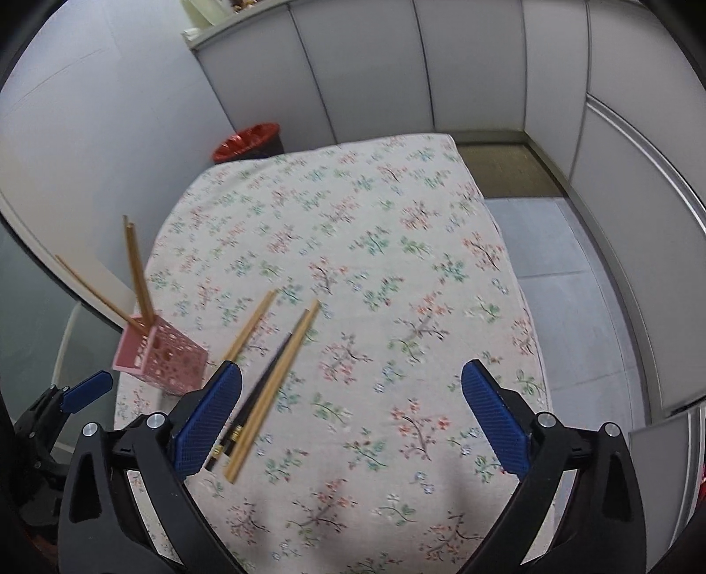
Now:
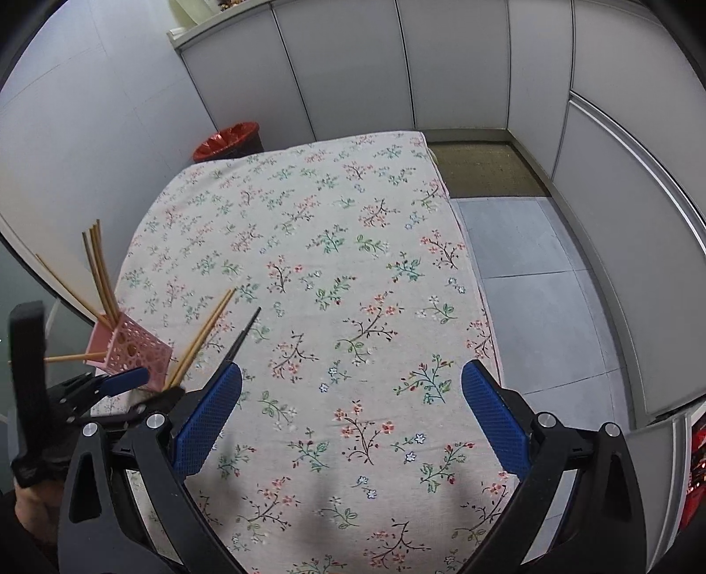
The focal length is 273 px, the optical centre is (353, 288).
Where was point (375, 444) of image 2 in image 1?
[432, 440]
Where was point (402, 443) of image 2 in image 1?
[457, 437]
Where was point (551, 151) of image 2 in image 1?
[568, 153]
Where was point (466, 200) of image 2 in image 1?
[487, 201]
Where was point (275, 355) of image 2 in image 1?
[325, 357]
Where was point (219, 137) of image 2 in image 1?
[238, 138]
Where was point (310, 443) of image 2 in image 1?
[367, 443]
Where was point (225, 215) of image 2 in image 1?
[258, 215]
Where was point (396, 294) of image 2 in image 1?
[444, 295]
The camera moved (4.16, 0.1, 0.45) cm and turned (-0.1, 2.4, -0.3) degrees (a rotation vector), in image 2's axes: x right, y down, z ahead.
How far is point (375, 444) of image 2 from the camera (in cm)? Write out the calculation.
Match in image 1: (432, 440)
Lens distortion: too large to triangulate
Depth by eye ≈ 20.5 cm
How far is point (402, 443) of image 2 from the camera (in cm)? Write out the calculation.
Match in image 1: (457, 437)
Lens distortion: too large to triangulate
Depth by eye ≈ 20.1 cm
